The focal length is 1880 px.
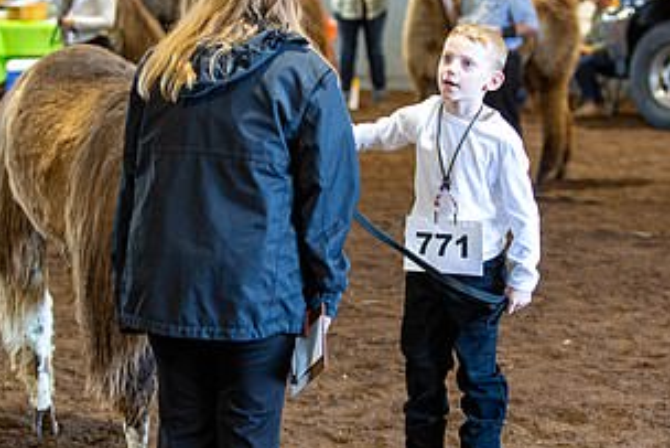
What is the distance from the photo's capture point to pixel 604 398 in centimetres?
689

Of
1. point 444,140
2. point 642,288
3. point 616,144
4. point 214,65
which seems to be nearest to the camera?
point 214,65

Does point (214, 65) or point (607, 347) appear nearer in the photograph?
point (214, 65)

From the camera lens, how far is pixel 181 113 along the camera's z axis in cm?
426

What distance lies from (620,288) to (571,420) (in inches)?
110

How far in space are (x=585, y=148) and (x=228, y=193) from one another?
11.6m

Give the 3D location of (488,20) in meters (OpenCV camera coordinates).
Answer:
(0.93, -1.23, 11.46)

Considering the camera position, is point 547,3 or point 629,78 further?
point 629,78

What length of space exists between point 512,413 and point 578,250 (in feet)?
12.8

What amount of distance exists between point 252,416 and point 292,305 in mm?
276

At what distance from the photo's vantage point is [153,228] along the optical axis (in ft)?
14.0

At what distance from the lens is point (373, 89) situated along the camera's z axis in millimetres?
19746

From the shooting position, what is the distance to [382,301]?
29.1 feet

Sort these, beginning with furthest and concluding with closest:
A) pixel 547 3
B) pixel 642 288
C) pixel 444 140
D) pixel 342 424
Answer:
pixel 547 3, pixel 642 288, pixel 342 424, pixel 444 140

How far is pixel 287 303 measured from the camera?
428 centimetres

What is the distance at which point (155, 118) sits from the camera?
432 centimetres

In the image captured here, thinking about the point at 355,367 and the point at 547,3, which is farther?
the point at 547,3

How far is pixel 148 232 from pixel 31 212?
174 cm

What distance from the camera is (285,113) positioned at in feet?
13.9

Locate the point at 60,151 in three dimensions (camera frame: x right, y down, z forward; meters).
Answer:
(-0.84, -0.22, 5.75)

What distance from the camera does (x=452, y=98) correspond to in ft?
16.9

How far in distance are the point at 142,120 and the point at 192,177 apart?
0.23m

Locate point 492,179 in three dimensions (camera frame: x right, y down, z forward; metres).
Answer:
(0.43, -0.12, 5.20)
